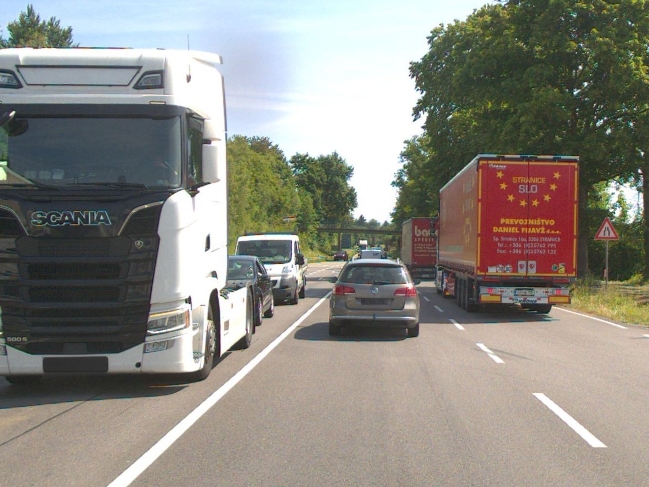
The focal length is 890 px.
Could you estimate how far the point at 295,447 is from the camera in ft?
23.5

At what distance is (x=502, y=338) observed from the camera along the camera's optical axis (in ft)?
56.5

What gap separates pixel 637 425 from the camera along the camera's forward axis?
811 centimetres

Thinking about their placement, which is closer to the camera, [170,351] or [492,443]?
[492,443]

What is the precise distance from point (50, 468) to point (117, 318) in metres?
3.39

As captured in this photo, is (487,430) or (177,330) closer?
(487,430)

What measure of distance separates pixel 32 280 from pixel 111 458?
349cm

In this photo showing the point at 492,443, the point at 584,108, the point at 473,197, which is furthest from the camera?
the point at 584,108

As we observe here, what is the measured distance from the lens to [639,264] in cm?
5286

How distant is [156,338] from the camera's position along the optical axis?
9.75m

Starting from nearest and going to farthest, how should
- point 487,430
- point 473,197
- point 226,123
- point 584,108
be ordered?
point 487,430, point 226,123, point 473,197, point 584,108

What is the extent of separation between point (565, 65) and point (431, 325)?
70.9ft

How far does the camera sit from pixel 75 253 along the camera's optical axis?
32.0 feet

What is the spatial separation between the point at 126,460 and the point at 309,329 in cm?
1182

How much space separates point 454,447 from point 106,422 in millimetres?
3316

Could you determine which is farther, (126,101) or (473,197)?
(473,197)

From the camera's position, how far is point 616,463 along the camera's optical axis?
6638mm

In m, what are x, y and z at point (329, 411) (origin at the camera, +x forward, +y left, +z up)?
(8.84, -0.05, -1.60)

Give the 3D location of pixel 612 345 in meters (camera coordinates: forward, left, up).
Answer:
(15.76, -5.24, -1.78)

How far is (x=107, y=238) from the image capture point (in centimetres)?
976

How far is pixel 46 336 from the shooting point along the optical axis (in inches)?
387

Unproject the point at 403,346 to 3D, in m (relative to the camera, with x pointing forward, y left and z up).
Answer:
(15.34, -1.38, -1.72)

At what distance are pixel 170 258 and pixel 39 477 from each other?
3.82 meters
